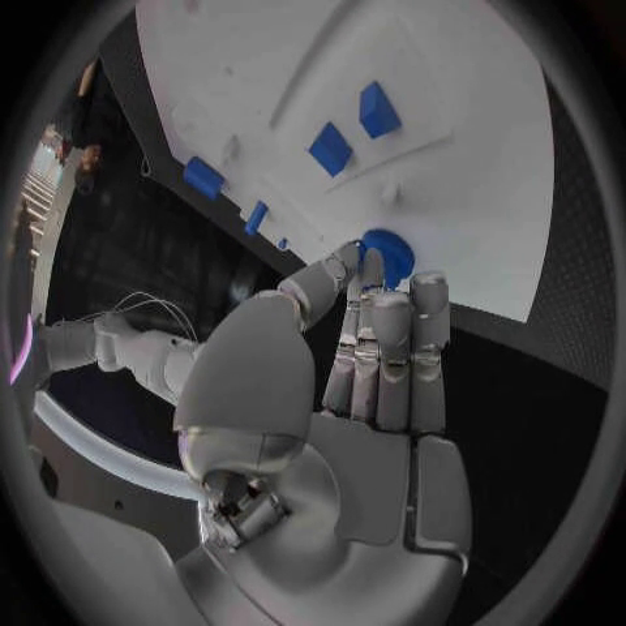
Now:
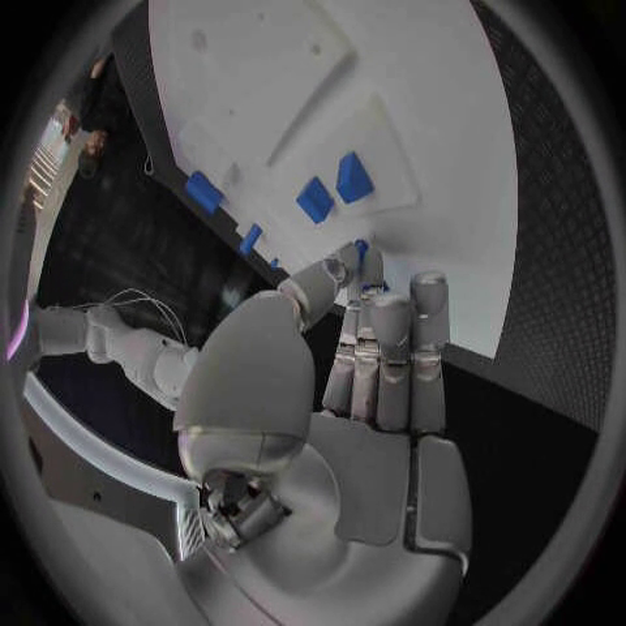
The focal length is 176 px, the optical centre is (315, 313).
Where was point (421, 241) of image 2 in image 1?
[453, 187]
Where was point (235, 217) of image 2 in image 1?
[238, 201]
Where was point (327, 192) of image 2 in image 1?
[344, 138]
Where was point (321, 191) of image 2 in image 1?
[337, 137]
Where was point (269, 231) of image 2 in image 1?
[275, 207]
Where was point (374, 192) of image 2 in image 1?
[402, 127]
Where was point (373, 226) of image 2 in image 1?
[397, 177]
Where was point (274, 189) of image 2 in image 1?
[280, 154]
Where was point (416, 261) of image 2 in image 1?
[447, 213]
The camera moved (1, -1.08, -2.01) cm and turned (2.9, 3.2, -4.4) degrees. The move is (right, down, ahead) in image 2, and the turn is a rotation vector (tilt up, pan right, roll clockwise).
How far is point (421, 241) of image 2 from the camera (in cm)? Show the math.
Same point in image 1: (453, 187)
Lens distortion: too large to triangulate
Depth by eye ≈ 10.2 cm
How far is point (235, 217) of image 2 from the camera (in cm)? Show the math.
Same point in image 1: (238, 201)
Lens distortion: too large to triangulate
Depth by eye ≈ 28.2 cm
